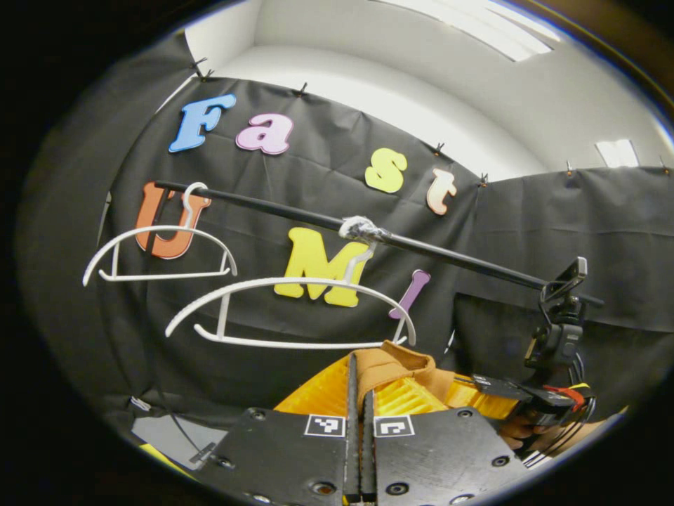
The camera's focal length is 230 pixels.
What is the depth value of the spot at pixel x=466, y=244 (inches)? 37.9 inches
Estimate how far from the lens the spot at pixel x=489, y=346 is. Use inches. 27.3 inches
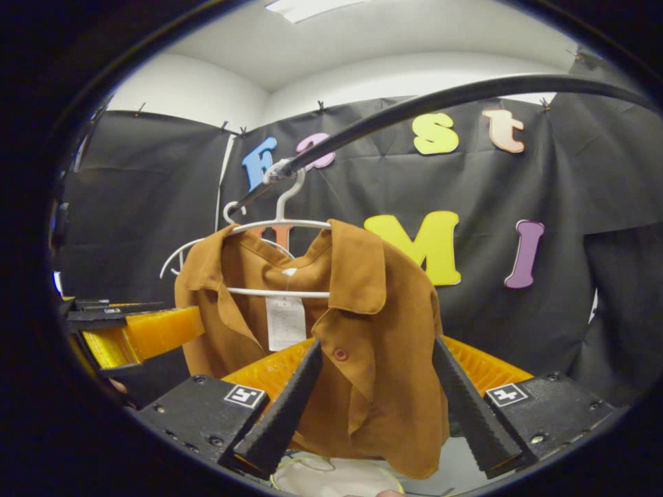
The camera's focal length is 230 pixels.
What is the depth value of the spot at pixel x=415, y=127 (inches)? 32.0 inches
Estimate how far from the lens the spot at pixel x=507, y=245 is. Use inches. 24.3 inches
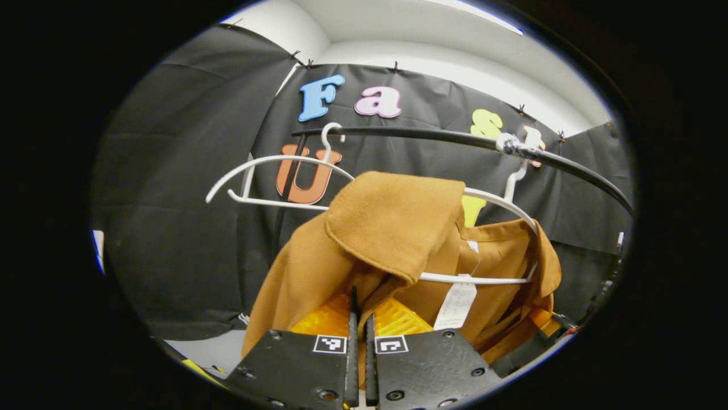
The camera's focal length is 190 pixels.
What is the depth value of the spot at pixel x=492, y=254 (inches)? 6.3 inches
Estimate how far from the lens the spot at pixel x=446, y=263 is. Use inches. 6.0 inches
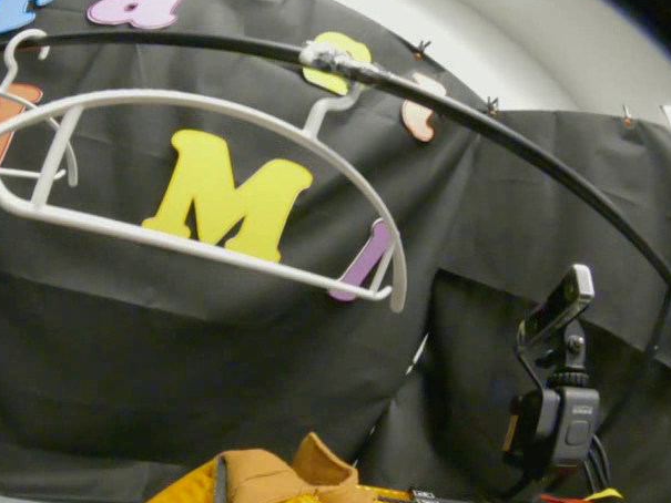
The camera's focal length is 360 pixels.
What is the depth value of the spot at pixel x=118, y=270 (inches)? 23.0 inches
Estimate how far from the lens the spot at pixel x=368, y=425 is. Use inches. 39.2 inches
